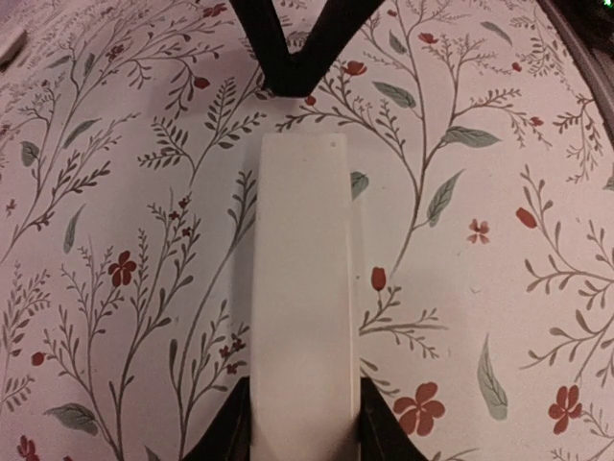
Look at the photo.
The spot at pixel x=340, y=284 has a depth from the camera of 0.085 meters.
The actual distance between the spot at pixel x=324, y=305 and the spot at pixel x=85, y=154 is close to 0.148 meters.
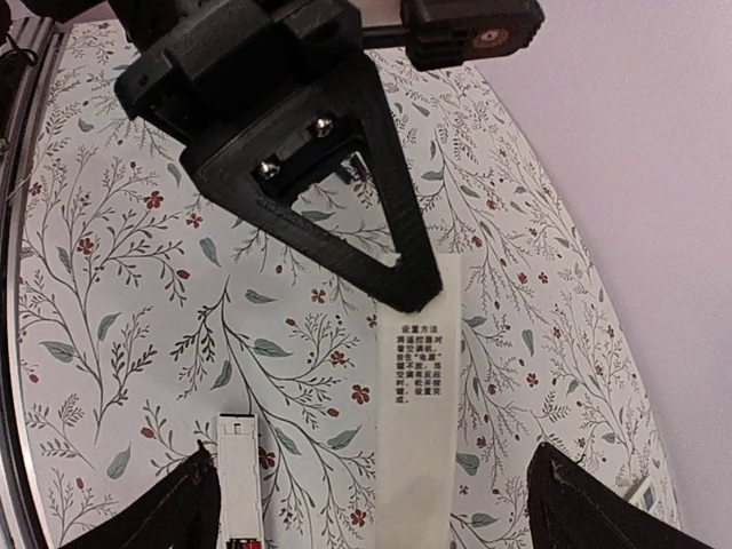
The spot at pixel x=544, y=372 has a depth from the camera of 0.402 meters.
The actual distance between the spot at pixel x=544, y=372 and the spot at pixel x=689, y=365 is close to 0.260 meters.
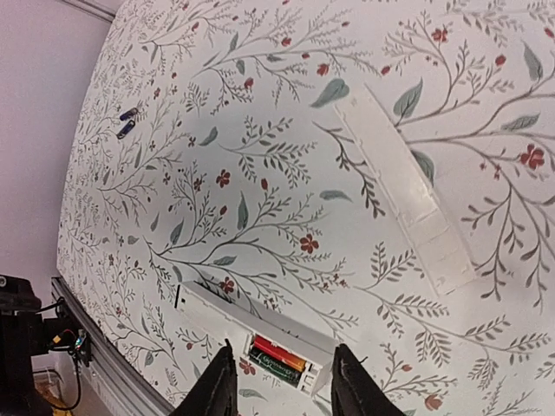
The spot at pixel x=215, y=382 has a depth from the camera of 0.069 meters.
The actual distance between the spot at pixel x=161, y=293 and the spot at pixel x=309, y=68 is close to 0.276 meters.
